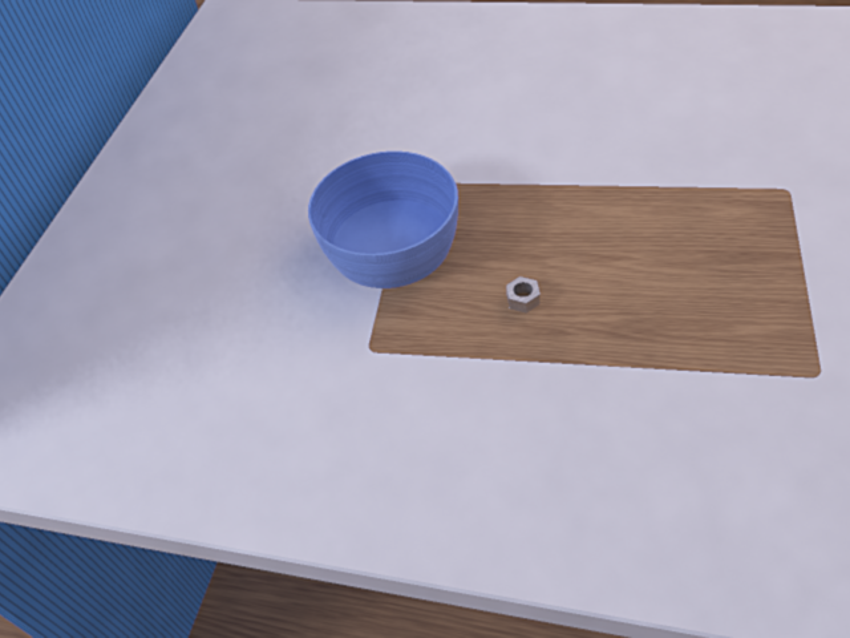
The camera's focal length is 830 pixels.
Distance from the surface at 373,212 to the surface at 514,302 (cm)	18.1
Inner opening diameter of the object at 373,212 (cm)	12.8
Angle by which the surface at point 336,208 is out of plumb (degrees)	14
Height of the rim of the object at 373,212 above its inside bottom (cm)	5.1
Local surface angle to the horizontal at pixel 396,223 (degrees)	0
